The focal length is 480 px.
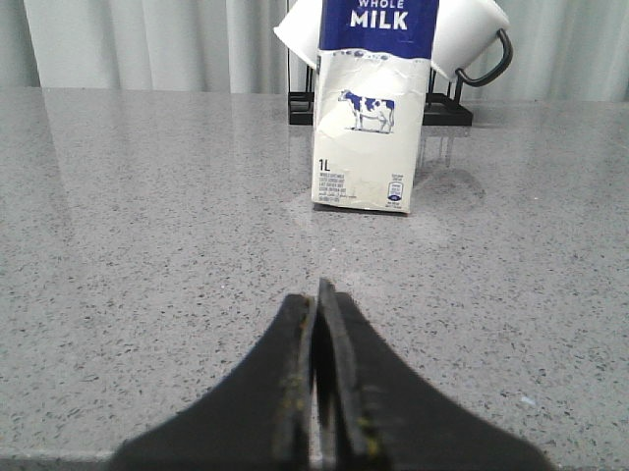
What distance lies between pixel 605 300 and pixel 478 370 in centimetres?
10.0

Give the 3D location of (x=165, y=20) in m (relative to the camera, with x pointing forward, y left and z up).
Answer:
(0.706, 0.218, 0.282)

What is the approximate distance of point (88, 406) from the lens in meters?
0.192

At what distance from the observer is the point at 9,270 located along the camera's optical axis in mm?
281

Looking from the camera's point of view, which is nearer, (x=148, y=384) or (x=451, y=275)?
(x=148, y=384)

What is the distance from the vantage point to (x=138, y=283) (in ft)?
0.891

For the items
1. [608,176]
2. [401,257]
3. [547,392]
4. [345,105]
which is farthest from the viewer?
[608,176]

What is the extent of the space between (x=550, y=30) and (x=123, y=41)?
25.20 inches

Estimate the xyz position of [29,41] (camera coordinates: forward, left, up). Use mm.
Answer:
(732, 430, 260)

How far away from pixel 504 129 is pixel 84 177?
0.468 m

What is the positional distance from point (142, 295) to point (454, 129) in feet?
1.454

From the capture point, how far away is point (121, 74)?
0.767 metres

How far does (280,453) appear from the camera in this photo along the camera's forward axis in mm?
57

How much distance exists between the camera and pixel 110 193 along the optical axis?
1.266 ft

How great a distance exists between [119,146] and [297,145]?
0.600ft

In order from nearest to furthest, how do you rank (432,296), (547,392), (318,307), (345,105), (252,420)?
1. (252,420)
2. (318,307)
3. (547,392)
4. (432,296)
5. (345,105)

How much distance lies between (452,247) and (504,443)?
26.1cm

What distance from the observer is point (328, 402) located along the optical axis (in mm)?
93

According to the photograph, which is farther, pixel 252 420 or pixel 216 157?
pixel 216 157

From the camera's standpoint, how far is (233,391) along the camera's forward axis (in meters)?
0.073

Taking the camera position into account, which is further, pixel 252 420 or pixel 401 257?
pixel 401 257

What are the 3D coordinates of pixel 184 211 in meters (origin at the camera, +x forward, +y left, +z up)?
(0.360, 0.098, 0.002)

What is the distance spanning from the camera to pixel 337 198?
1.164ft
